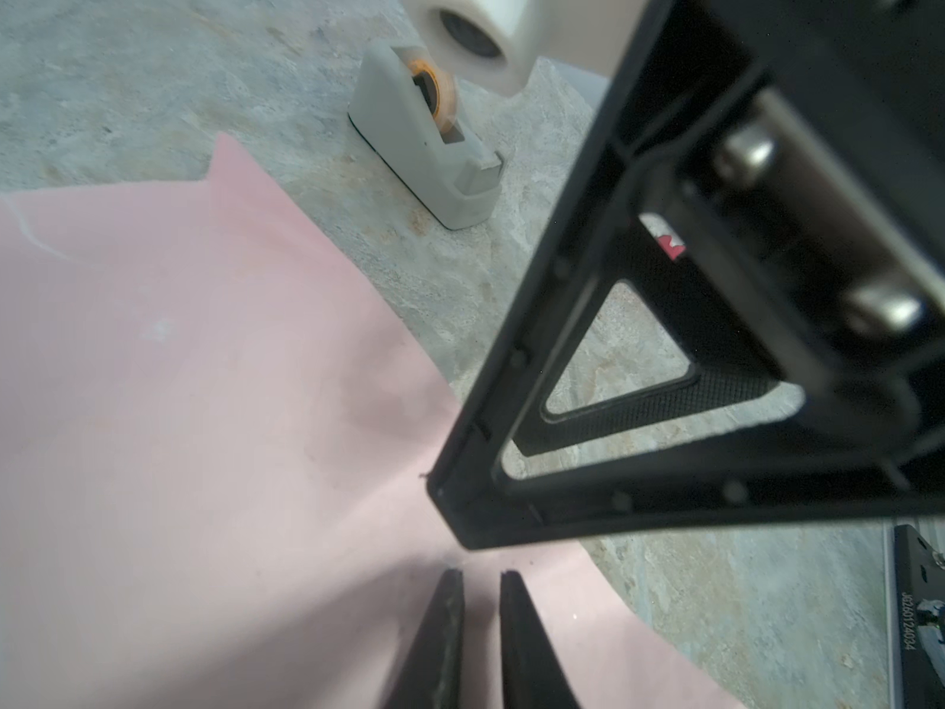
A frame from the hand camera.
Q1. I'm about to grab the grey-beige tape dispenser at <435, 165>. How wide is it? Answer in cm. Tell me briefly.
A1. The grey-beige tape dispenser at <435, 165> has a width of 5.7cm.

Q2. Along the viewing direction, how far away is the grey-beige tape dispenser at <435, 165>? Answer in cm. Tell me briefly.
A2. Relative to the camera, the grey-beige tape dispenser at <435, 165> sits at a depth of 25.4cm.

